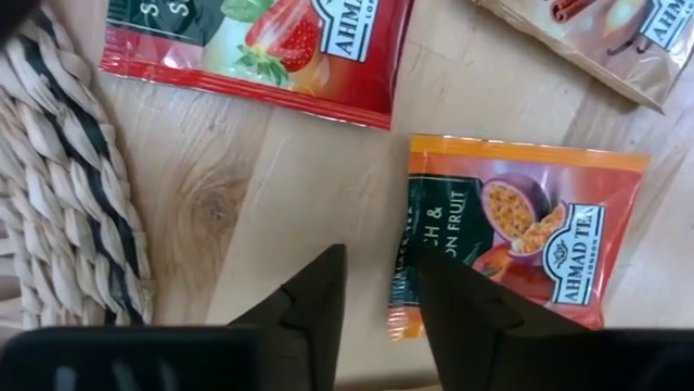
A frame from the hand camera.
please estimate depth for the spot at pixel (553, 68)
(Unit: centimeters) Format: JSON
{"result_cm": 10.9}
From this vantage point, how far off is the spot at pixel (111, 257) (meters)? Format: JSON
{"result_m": 0.098}
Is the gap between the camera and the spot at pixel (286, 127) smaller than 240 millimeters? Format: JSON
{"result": true}
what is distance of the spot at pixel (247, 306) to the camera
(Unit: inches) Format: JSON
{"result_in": 4.4}
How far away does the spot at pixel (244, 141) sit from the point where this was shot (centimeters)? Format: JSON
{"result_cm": 10.1}
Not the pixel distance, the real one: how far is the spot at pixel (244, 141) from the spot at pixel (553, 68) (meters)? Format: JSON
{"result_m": 0.097}
